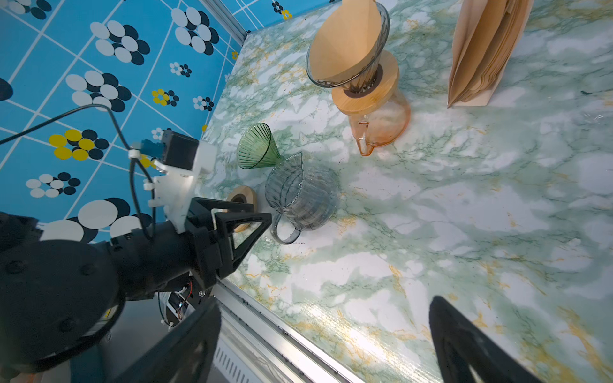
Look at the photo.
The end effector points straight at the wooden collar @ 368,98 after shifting 2.5 inches to the right and 2.2 inches up.
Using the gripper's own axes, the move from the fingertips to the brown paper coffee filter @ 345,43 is 1.2 inches to the right, 4.7 inches up and 10.9 inches forward.
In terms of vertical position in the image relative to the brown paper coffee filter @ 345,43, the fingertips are further down.
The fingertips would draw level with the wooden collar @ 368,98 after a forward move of 9.8 inches.
